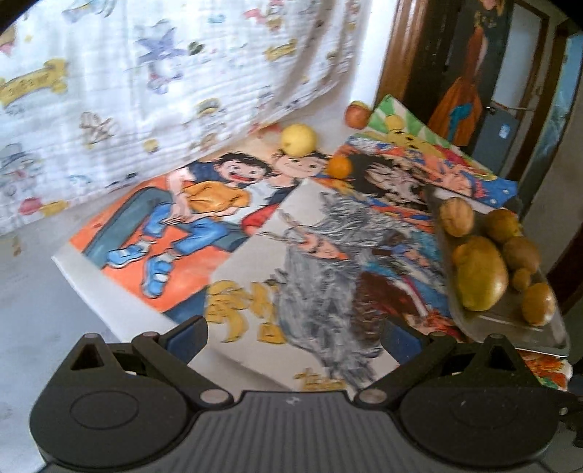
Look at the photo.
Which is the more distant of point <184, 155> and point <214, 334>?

point <184, 155>

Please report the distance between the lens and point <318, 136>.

0.500 m

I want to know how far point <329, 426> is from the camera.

0.050 m

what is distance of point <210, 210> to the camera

0.272 m

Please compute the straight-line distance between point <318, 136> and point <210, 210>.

0.324 m

